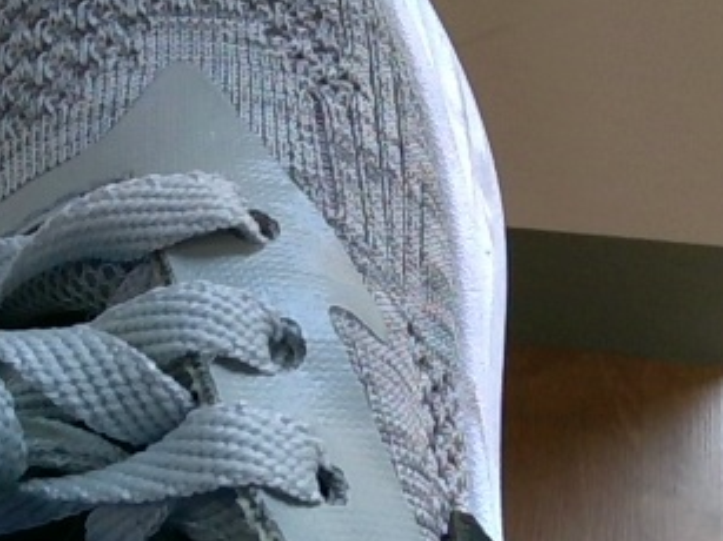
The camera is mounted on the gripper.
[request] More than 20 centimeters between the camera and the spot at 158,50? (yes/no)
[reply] no
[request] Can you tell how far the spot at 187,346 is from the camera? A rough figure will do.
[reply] 8 centimeters
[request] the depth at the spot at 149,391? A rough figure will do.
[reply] 8 centimeters
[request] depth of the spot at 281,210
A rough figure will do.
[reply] 10 centimeters
